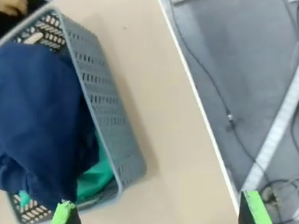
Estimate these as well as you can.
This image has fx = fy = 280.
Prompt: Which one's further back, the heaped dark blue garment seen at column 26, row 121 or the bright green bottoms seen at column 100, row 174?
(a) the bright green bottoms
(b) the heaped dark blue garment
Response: a

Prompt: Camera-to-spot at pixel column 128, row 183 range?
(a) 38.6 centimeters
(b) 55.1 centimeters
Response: a

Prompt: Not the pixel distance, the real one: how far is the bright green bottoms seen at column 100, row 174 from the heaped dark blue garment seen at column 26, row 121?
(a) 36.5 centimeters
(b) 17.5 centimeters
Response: b

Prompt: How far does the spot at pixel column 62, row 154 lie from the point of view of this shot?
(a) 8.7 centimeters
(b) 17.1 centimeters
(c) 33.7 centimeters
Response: c

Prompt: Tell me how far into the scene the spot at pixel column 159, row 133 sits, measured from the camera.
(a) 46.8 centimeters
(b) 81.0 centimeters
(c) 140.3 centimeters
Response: a

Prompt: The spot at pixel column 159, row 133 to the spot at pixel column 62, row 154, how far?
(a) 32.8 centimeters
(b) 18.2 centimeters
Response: b

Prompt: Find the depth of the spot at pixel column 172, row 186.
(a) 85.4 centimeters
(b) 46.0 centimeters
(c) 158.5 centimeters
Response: b

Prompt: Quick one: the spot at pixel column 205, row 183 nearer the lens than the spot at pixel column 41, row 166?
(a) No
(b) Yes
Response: a

